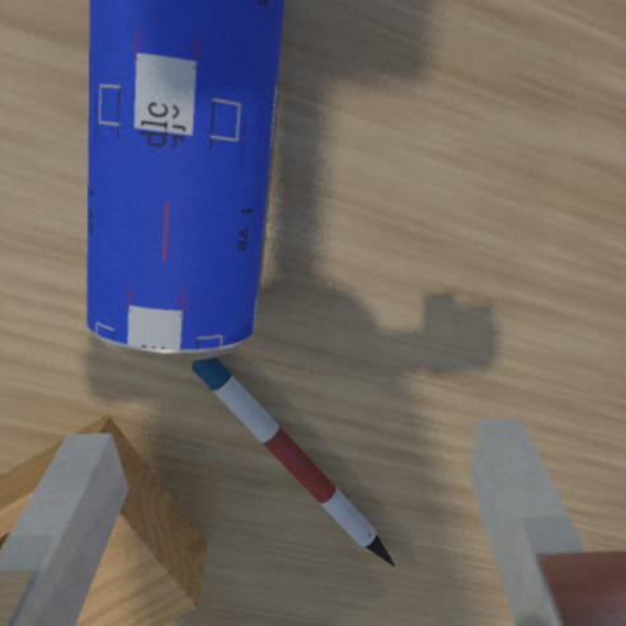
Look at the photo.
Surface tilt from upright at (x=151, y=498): 0 deg
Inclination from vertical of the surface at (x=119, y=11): 57 deg
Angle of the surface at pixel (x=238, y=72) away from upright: 54 deg
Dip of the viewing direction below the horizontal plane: 73 deg
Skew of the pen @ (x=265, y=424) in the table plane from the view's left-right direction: 52 deg
